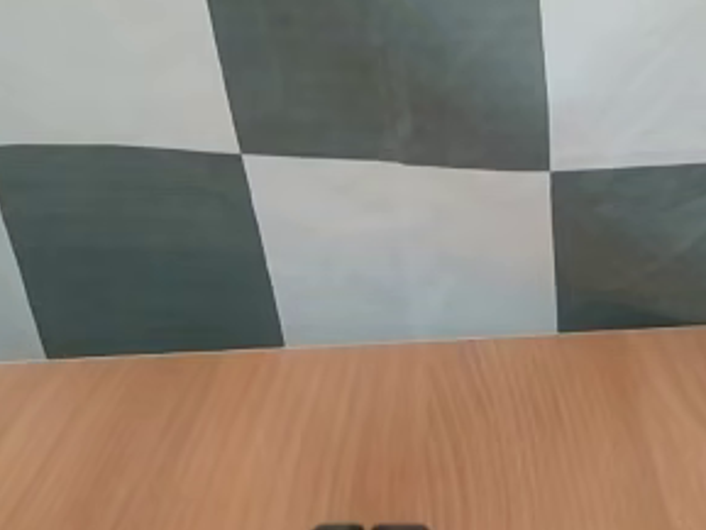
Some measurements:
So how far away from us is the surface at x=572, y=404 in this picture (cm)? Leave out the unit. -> 39.6
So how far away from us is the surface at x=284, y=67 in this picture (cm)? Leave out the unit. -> 45.7
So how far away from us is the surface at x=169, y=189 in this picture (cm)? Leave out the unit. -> 50.8
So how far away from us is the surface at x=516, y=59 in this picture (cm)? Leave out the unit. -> 43.1
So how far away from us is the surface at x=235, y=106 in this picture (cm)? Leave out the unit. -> 47.3
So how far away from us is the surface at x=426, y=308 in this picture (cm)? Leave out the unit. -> 48.8
